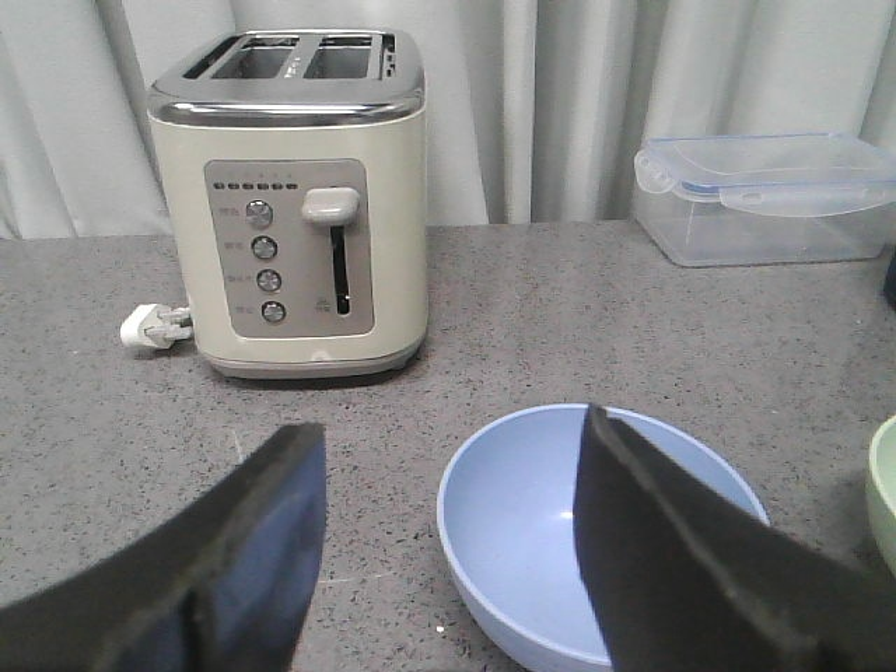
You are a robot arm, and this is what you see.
[request] Assuming the cream toaster stays put, should the blue bowl at <508, 482> be carried down or up in the picture to reach it?
[reply] Up.
[request] Holding the camera still, in which sideways direction must the cream toaster be moved to be centred in the image?
[reply] Right.
[request] If the cream toaster stays put, which way does the blue bowl at <508, 482> go to reach it, right or left?
[reply] Left.
